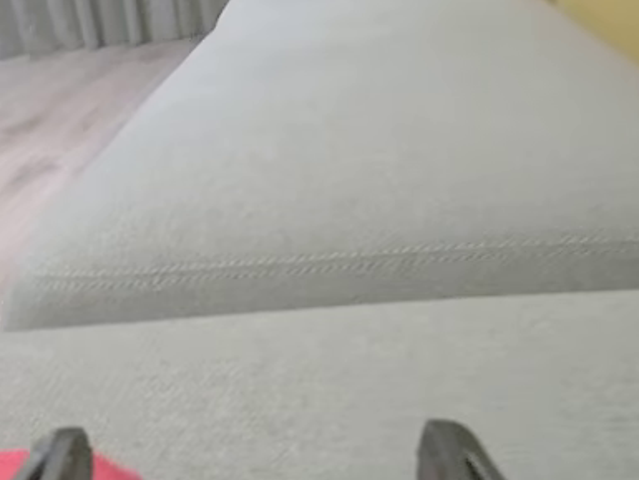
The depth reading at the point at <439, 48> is 910 millimeters.
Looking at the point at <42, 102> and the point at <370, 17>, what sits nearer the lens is the point at <370, 17>.
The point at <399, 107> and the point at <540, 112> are 110 millimeters apart.
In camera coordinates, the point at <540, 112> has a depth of 681 millimeters.
